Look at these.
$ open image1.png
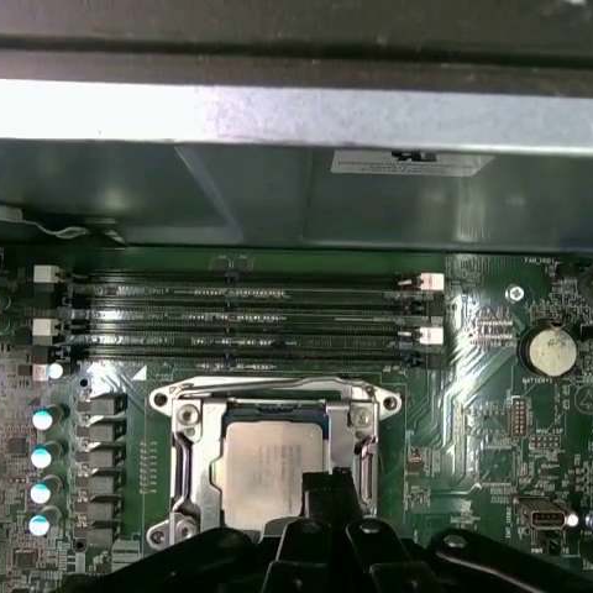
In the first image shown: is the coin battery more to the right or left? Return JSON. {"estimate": "right"}
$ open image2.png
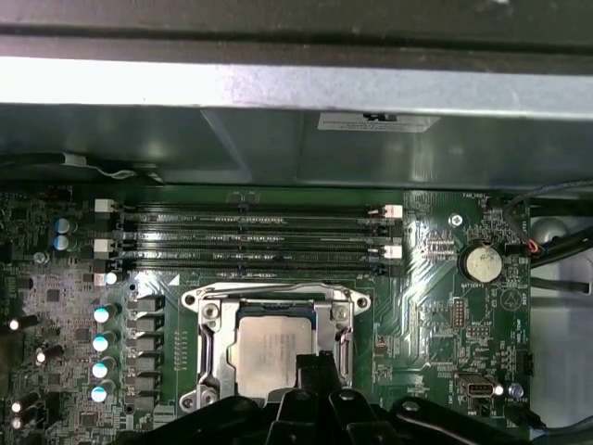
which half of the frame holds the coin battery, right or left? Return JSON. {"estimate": "right"}
